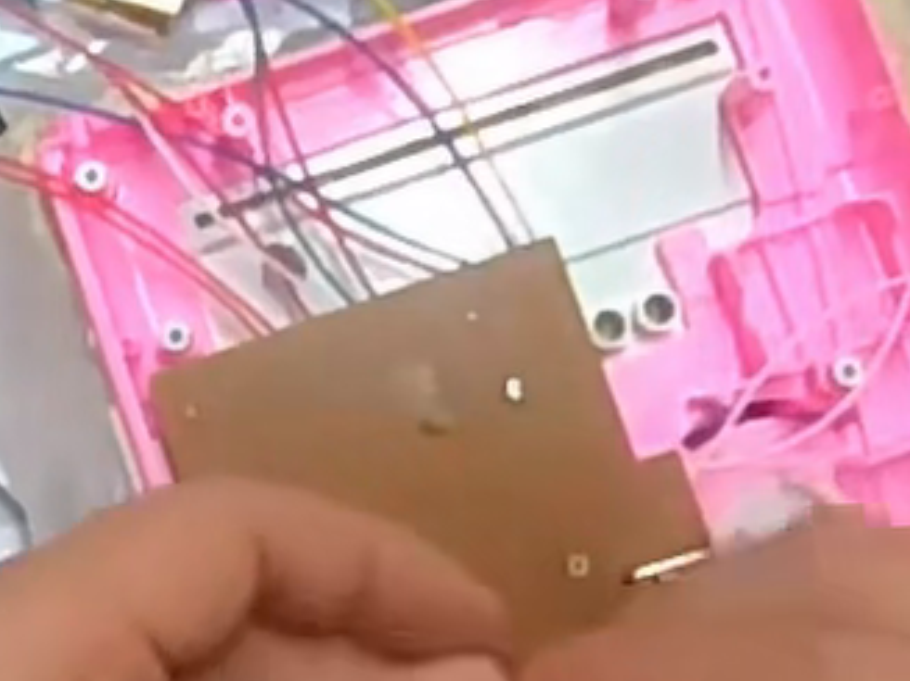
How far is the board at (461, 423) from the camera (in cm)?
28.6
